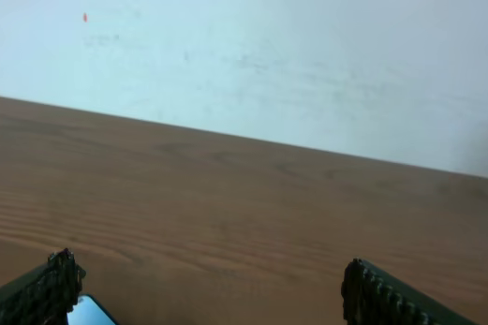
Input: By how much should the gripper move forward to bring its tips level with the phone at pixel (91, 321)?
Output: approximately 0.089 m
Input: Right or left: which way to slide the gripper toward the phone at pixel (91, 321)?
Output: left
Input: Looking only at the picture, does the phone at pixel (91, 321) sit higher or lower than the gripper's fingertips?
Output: lower
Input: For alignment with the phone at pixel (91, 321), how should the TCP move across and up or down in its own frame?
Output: 0.094 m left, then 0.140 m down
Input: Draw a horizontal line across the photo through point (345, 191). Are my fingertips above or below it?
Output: below
